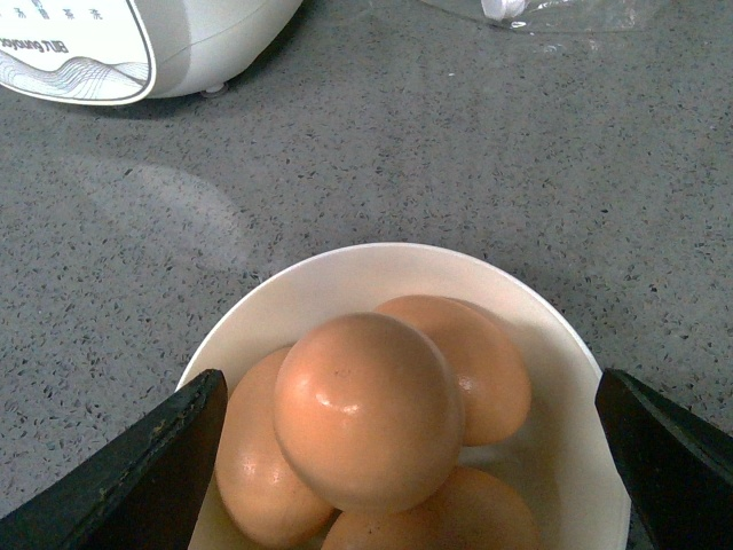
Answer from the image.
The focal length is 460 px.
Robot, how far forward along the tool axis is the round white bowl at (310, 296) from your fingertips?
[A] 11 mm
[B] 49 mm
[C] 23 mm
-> [B] 49 mm
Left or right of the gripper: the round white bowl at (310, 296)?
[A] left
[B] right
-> [A] left
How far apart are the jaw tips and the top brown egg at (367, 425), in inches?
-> 0.7 in.
